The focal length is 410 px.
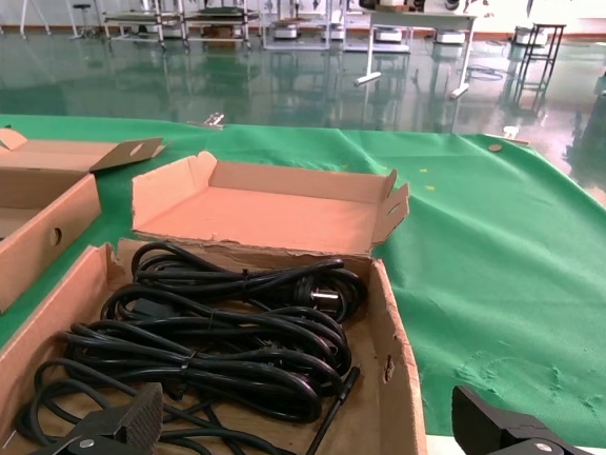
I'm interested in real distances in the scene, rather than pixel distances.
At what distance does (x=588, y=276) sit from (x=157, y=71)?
4367mm

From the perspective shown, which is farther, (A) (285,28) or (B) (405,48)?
(A) (285,28)

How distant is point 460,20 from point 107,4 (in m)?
4.583

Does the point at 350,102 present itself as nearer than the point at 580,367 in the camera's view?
No

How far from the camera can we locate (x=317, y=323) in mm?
291

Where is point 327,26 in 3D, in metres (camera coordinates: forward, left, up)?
(4.401, -0.264, 2.151)

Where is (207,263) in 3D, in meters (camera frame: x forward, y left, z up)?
(0.352, 0.082, -0.031)

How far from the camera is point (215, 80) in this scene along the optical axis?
3767 millimetres

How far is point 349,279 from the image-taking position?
0.334m

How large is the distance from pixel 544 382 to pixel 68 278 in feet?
1.146

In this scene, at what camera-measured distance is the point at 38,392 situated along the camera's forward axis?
26.0 centimetres

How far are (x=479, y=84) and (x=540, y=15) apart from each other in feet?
4.202

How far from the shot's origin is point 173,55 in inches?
180.37

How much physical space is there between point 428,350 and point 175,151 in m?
0.489

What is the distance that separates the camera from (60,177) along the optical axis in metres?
0.459

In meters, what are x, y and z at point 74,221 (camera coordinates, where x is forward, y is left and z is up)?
(0.428, 0.242, 0.006)

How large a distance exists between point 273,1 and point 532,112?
3.157 m

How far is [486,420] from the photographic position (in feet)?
0.391

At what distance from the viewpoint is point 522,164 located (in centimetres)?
59.3

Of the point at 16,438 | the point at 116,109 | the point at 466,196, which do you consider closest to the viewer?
the point at 16,438

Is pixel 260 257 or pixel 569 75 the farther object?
pixel 569 75

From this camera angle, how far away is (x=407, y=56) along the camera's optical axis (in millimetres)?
4171

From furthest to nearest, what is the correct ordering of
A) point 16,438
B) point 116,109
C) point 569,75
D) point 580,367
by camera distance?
point 569,75, point 116,109, point 580,367, point 16,438
